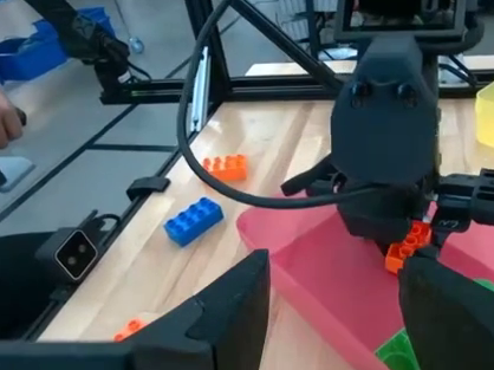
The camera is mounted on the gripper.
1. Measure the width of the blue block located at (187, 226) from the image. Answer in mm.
approx. 36 millimeters
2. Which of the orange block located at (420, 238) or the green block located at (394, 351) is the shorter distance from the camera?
the green block
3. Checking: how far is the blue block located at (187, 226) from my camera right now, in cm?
approx. 44.9 centimeters
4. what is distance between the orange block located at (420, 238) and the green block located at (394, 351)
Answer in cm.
approx. 10.7 centimeters
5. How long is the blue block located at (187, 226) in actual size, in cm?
approx. 6.6 centimeters
